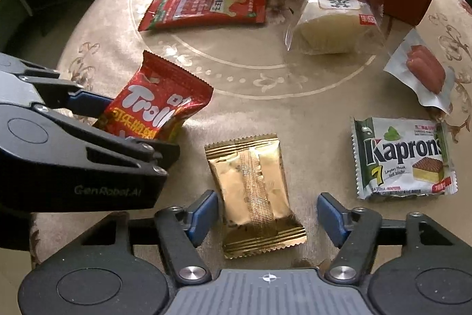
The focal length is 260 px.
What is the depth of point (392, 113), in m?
0.19
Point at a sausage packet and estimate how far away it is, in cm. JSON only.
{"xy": [422, 72], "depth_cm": 17.3}
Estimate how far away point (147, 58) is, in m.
0.17
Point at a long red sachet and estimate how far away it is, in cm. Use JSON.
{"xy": [205, 7], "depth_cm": 23.0}
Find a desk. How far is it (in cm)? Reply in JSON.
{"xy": [304, 99], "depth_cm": 19.2}
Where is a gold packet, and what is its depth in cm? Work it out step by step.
Location: (253, 192)
Endpoints: (245, 137), (266, 251)
Size in the image = sqrt((266 - 245)^2 + (251 - 137)^2) = 116 px
Physical size: about 6.6 cm
Distance = focal length * physical size / size in the image = 260 * 6.6 / 116 = 14.8 cm
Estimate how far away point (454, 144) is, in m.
0.17
